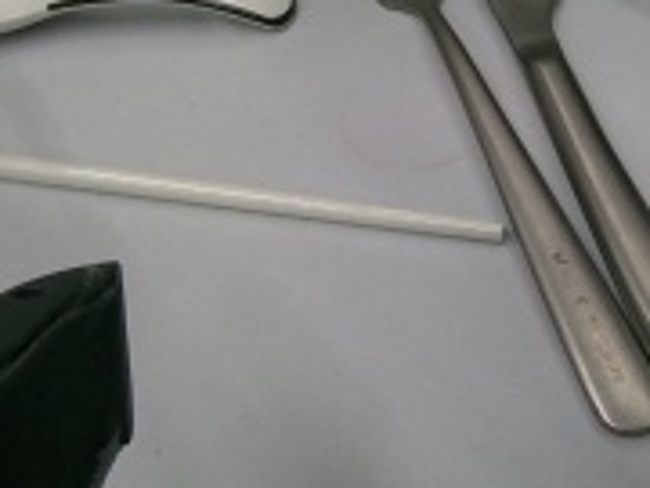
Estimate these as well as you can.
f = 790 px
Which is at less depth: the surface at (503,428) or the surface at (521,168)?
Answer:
the surface at (503,428)
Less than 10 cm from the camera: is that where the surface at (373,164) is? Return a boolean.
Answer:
false
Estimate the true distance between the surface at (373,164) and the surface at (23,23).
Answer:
~12.4 cm
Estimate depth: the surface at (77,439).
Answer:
~7.5 cm
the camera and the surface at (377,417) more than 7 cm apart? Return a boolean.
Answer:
true
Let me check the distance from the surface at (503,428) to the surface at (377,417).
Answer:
~2.3 cm
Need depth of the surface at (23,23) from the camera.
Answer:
~23.9 cm
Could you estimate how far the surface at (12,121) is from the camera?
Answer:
~22.1 cm
